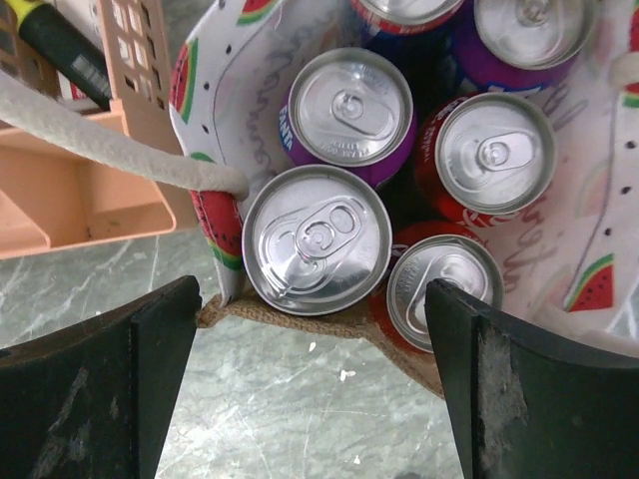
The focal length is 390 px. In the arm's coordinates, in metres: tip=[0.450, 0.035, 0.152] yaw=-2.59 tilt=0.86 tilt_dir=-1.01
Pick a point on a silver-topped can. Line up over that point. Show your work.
Silver-topped can: pixel (316, 234)
Going straight down, the gripper lands at: (318, 280)
Gap right in the picture ~ -0.001 m
Gap up in the picture ~ 0.018 m
Picture right, in the arm's axes = (cos(yaw), sin(yaw)) = (cos(-2.59), sin(-2.59)) = (-0.852, -0.524)
Picture up, in the arm's axes = (-sin(yaw), cos(yaw)) = (0.524, -0.852)
Move = gap right * picture right + gap up * picture up = -0.001 * (-0.852, -0.524) + 0.018 * (0.524, -0.852) = (0.010, -0.015) m
New position = tip + move = (0.450, 0.035) + (0.010, -0.015) = (0.460, 0.020) m
Length of the move = sqrt(0.010**2 + (-0.015)**2) = 0.018 m
Already lined up (within 0.02 m)? 0.018 < 0.02, so yes
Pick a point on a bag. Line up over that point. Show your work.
Bag: pixel (566, 256)
Going straight down, the gripper lands at: (318, 280)
Gap right in the picture ~ 0.112 m
Gap up in the picture ~ 0.008 m
Picture right, in the arm's axes = (cos(yaw), sin(yaw)) = (cos(-2.59), sin(-2.59)) = (-0.852, -0.524)
Picture up, in the arm's axes = (-sin(yaw), cos(yaw)) = (0.524, -0.852)
Move = gap right * picture right + gap up * picture up = 0.112 * (-0.852, -0.524) + 0.008 * (0.524, -0.852) = (-0.091, -0.066) m
New position = tip + move = (0.450, 0.035) + (-0.091, -0.066) = (0.359, -0.031) m
Length of the move = sqrt((-0.091)**2 + (-0.066)**2) = 0.112 m
Already lined up (within 0.02 m)? 0.112 >= 0.02, so no
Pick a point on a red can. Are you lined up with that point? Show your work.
Red can: pixel (484, 155)
Going straight down, the gripper lands at: (318, 280)
Gap right in the picture ~ 0.071 m
Gap up in the picture ~ 0.052 m
Picture right, in the arm's axes = (cos(yaw), sin(yaw)) = (cos(-2.59), sin(-2.59)) = (-0.852, -0.524)
Picture up, in the arm's axes = (-sin(yaw), cos(yaw)) = (0.524, -0.852)
Move = gap right * picture right + gap up * picture up = 0.071 * (-0.852, -0.524) + 0.052 * (0.524, -0.852) = (-0.033, -0.082) m
New position = tip + move = (0.450, 0.035) + (-0.033, -0.082) = (0.417, -0.047) m
Length of the move = sqrt((-0.033)**2 + (-0.082)**2) = 0.088 m
Lined up (within 0.02 m)? 0.088 >= 0.02, so no
